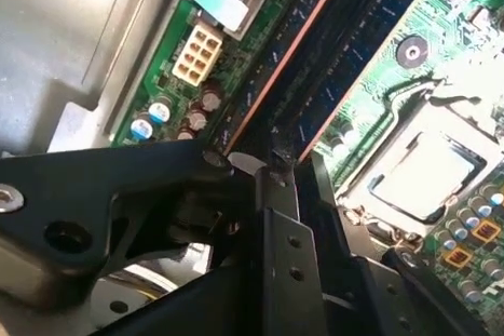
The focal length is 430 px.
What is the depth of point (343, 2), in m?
0.145
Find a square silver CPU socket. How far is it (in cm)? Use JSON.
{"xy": [436, 156], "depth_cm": 17.8}
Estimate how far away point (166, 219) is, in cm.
10.1
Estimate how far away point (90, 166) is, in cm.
8.6
